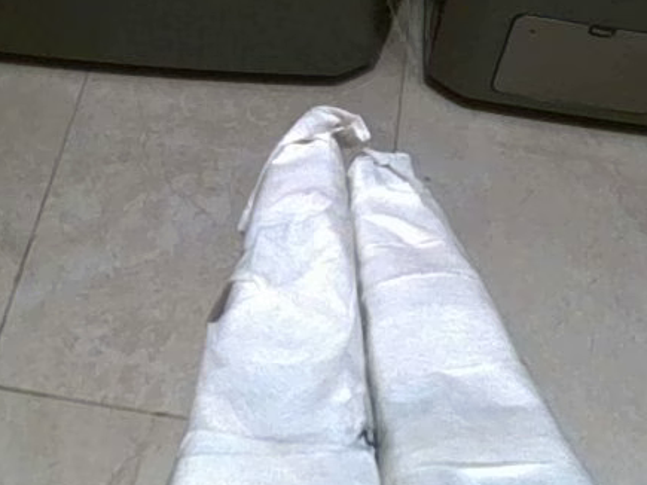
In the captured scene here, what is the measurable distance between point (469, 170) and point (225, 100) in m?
0.271

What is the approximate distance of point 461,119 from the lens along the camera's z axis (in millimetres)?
1048

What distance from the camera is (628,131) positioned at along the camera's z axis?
41.52 inches

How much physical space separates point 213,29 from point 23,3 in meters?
0.195

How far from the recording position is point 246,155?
1.008 m

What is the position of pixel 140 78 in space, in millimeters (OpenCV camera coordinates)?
(-205, -182, 1049)

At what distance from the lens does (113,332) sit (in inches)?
35.00

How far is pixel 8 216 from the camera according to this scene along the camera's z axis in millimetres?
944

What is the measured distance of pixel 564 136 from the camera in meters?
1.044

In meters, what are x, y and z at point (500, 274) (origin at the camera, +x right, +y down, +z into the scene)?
(0.169, 0.030, 0.953)

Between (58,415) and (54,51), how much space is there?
0.404 meters

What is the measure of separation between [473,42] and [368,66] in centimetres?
12.6

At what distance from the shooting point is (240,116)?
3.384 ft

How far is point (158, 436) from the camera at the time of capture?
2.763 ft

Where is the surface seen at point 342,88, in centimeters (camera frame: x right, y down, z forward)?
(1.8, -17.0, 105.9)

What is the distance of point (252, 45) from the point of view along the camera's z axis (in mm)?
995
